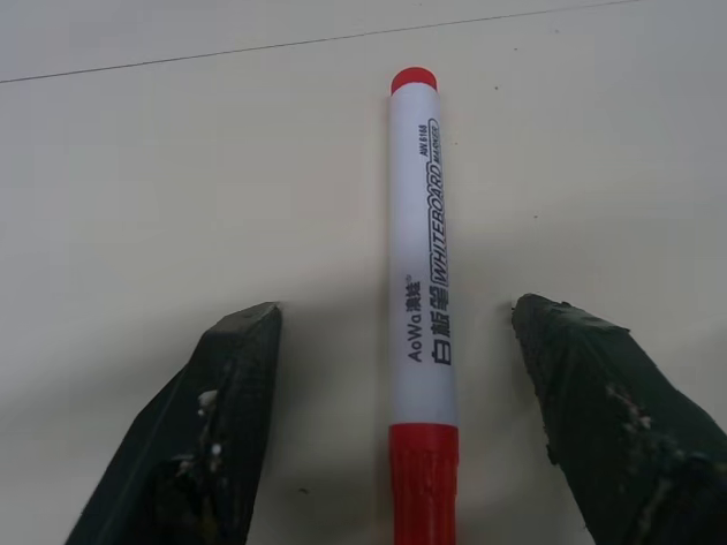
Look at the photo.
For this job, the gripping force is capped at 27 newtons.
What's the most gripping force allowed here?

27 newtons

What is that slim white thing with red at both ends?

It is a whiteboard marker.

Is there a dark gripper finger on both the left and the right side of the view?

Yes, a dark finger shows on each side.

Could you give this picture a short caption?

A red-and-white whiteboard marker lies on a pale surface between two dark gripper fingers.

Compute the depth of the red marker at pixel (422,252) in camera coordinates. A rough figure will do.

4 in

